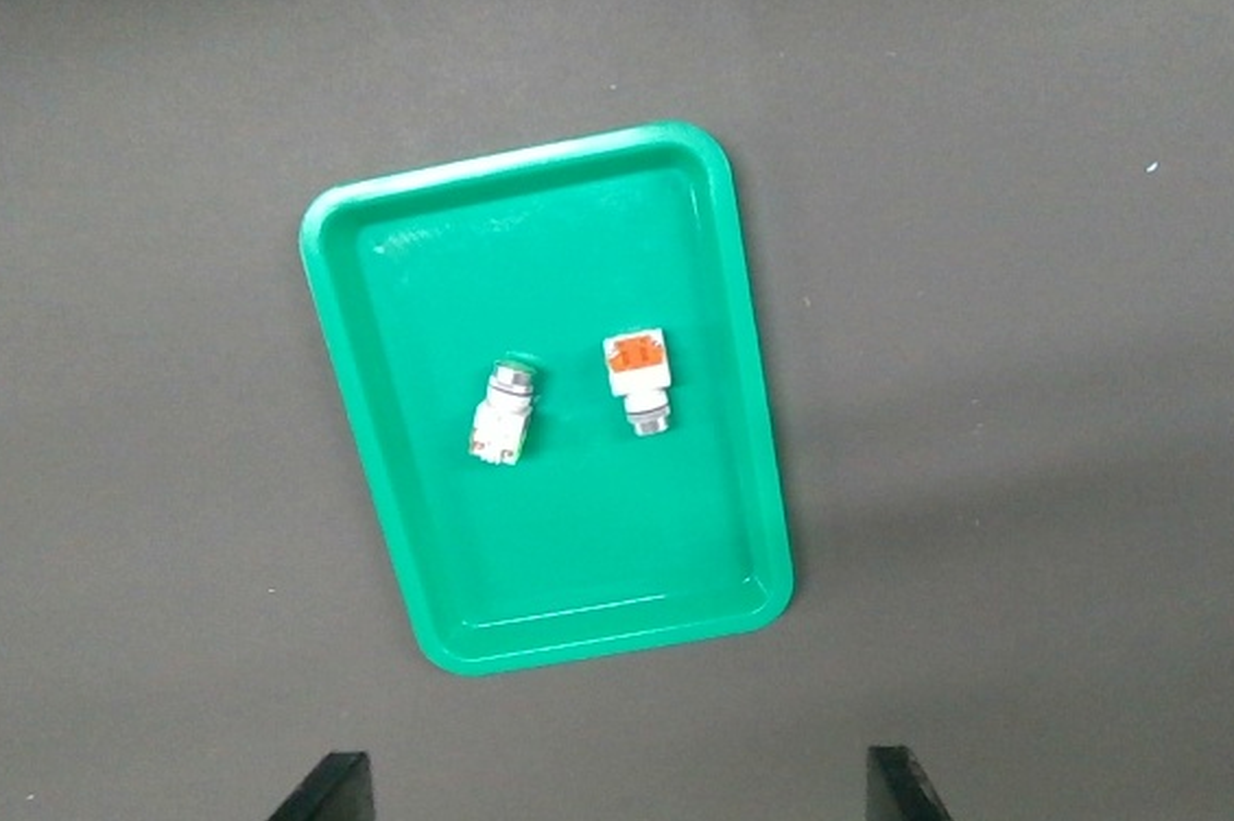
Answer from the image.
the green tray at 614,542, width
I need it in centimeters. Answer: approx. 26.2 centimeters
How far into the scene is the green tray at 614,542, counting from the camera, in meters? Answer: approx. 0.594 meters
